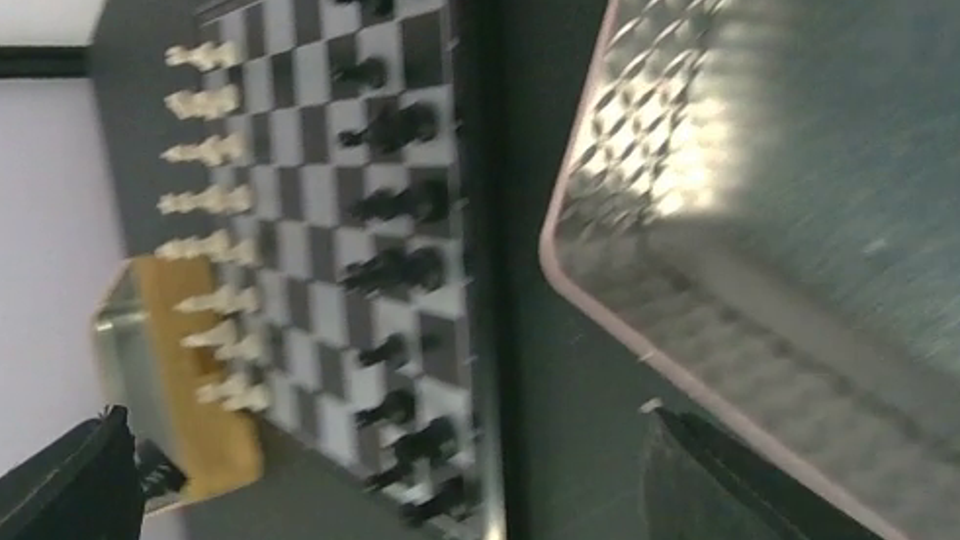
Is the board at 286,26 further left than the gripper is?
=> Yes.
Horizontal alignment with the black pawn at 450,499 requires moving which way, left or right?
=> Right.
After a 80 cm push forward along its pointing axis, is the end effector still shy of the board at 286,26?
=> No.
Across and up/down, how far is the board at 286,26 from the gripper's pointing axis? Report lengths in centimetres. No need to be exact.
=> 5 cm left, 3 cm down.
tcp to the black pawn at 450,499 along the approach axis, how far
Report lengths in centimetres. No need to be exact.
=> 16 cm.
